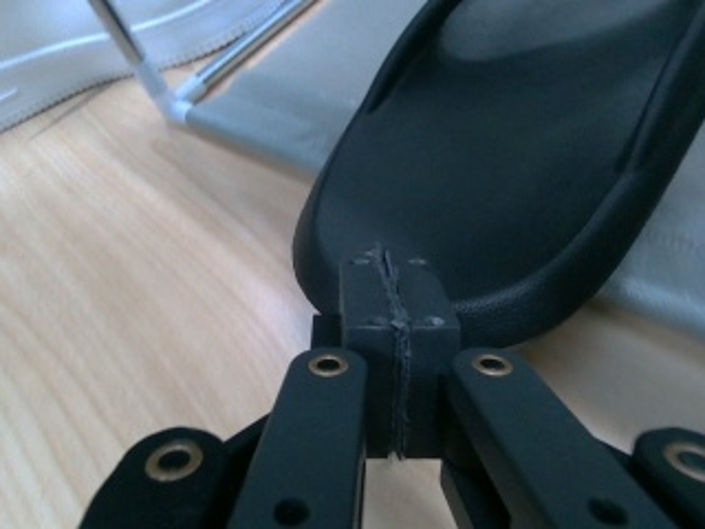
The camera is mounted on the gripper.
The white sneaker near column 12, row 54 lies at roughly 27 centimetres from the camera.
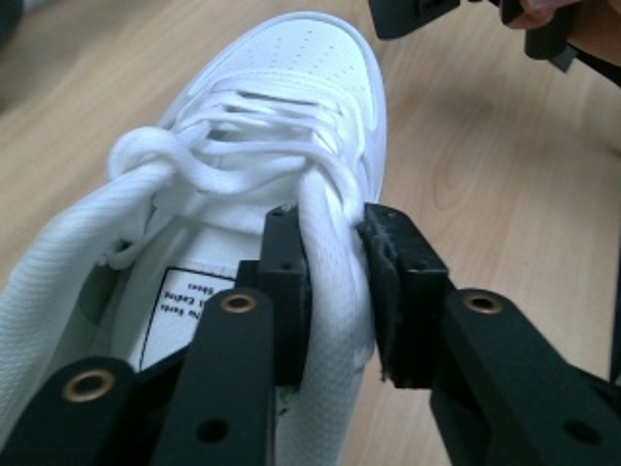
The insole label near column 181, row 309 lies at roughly 11 centimetres from the camera.
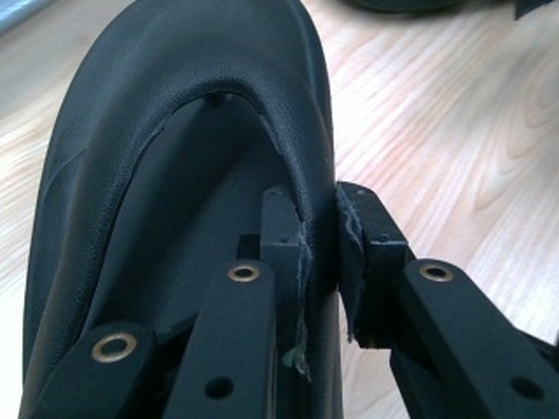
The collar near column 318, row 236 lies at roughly 9 centimetres from the camera.
